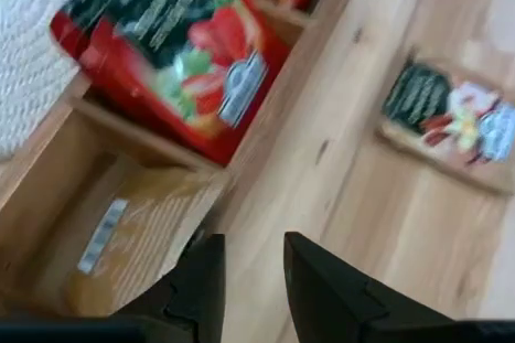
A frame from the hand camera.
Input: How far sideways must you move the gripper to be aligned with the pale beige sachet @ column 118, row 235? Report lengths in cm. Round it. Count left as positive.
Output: +5
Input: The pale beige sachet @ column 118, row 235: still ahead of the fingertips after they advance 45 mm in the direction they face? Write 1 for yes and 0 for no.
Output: 0
